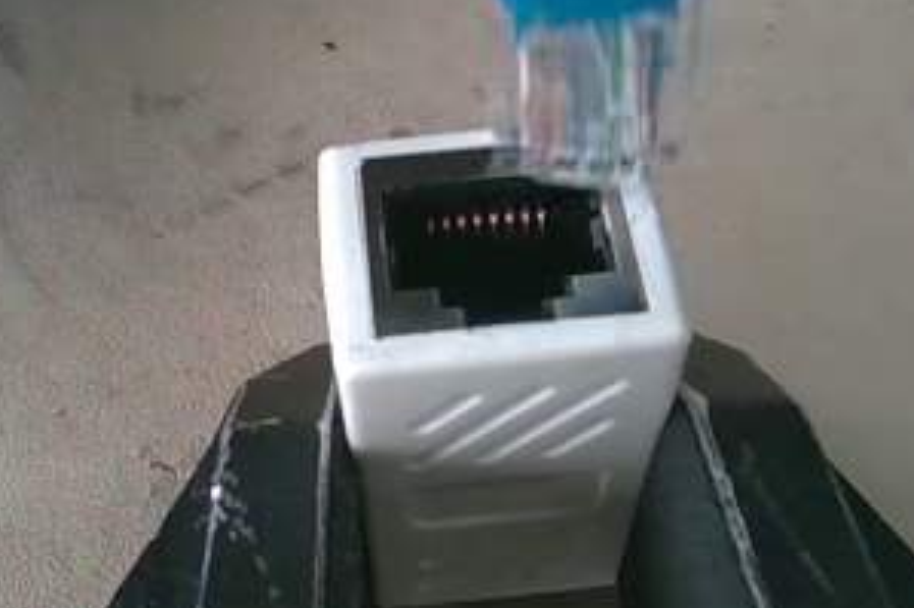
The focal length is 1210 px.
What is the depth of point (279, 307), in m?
0.106
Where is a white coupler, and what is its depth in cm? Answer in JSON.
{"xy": [496, 355], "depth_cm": 7.1}
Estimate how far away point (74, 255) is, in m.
0.108
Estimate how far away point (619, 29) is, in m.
0.061
